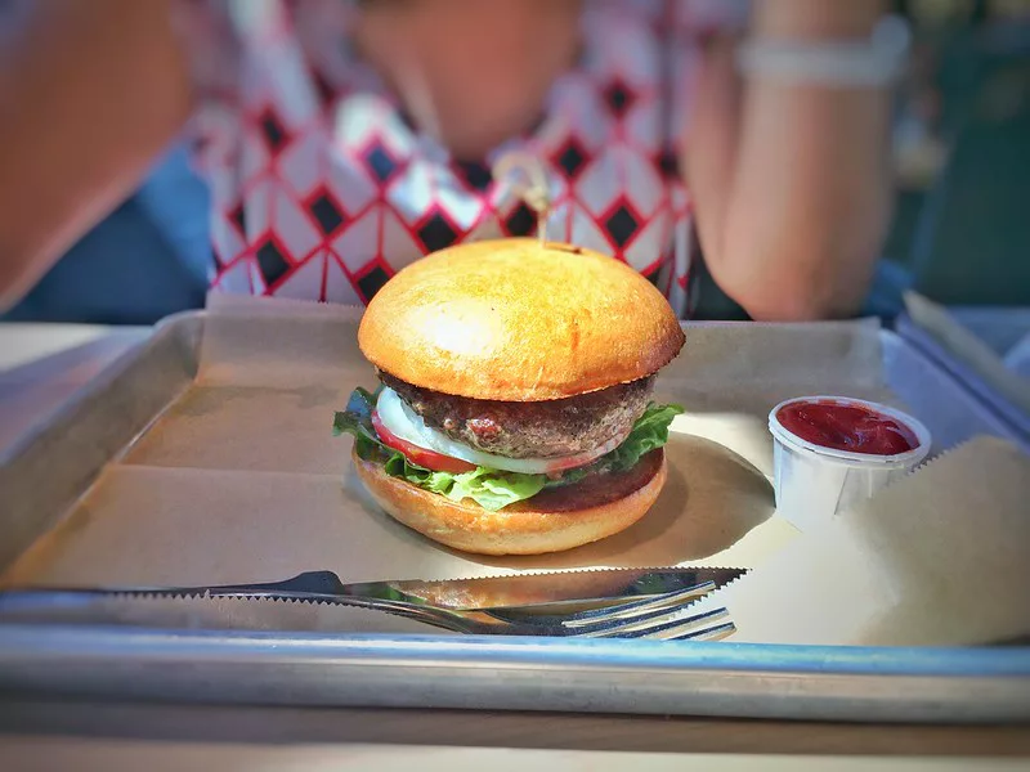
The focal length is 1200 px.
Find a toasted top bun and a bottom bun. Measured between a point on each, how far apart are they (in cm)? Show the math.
Toasted top bun: pixel (518, 323), depth ~ 37.2 cm
Bottom bun: pixel (524, 516), depth ~ 38.4 cm
Difference in the image plane ~ 6.1 cm
Depth difference = 38.4 - 37.2 = 1.2 cm
Distance = sqrt(difference in the image plane**2 + depth difference**2) = sqrt(6.1**2 + 1.2**2) = 6.2 cm
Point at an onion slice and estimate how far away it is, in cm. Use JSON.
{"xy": [466, 452], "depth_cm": 38.9}
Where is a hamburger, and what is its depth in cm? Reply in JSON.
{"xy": [514, 398], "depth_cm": 37.0}
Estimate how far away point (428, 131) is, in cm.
33.1
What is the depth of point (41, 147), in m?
0.261
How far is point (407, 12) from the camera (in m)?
0.304
